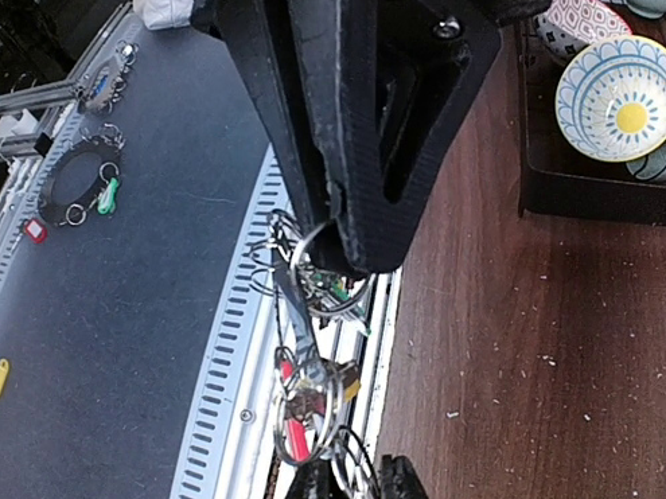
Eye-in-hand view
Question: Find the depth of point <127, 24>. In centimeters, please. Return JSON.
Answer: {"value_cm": 69.3}

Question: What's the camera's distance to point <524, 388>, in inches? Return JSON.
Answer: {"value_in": 12.1}

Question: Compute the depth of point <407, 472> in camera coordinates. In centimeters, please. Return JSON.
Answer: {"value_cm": 7.8}

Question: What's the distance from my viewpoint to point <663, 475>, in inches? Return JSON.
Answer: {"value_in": 9.7}

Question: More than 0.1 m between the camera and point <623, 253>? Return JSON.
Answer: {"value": true}

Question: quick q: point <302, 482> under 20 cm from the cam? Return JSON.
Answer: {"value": true}

